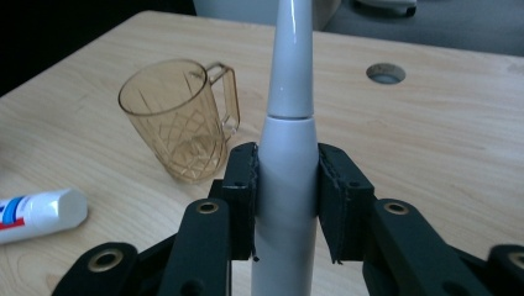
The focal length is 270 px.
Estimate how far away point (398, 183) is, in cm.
25.1
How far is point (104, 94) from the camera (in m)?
0.412
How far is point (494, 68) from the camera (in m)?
0.337
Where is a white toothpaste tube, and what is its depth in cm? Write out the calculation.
Position in the image: (37, 213)
Edges: (37, 193), (46, 234)
Size in pixels = √((46 − 37)² + (234 − 193)²) = 42 px
True size ≈ 3.9 cm
Distance = focal length × true size ÷ size in pixels = 270 × 3.9 ÷ 42 = 25.1 cm
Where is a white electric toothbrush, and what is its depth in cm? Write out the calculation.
Position in the image: (287, 148)
Edges: (258, 146), (316, 150)
Size in pixels = √((316 − 258)² + (150 − 146)²) = 58 px
True size ≈ 1.9 cm
Distance = focal length × true size ÷ size in pixels = 270 × 1.9 ÷ 58 = 8.8 cm
